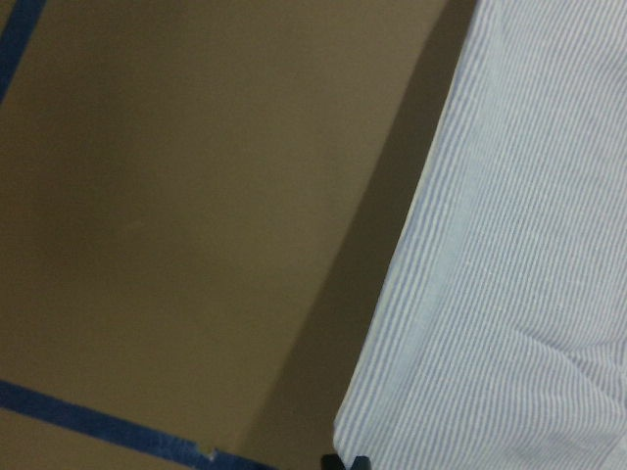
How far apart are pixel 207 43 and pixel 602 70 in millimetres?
172

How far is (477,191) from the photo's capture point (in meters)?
0.192

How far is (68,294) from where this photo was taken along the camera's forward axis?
17.0cm

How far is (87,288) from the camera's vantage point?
0.171 metres

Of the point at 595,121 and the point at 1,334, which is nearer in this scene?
the point at 1,334

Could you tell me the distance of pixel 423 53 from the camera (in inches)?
7.54

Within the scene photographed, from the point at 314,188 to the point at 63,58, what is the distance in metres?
0.108

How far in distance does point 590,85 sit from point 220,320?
0.619ft

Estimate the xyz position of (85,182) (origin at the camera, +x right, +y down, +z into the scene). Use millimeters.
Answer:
(-86, -21, 172)

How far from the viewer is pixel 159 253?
0.175 metres

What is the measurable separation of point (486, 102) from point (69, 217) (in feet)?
0.570

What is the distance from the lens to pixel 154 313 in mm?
174

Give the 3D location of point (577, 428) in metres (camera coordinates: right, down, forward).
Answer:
(0.109, 0.079, 0.188)

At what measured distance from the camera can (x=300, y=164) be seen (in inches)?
7.22

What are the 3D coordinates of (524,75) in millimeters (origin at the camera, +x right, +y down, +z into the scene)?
(91, -70, 197)

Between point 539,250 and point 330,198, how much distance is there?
0.092 meters

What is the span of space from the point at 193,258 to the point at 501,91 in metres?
0.147

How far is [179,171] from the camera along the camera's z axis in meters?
0.177

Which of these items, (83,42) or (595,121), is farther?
(595,121)

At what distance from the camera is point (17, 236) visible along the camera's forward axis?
16.9 cm
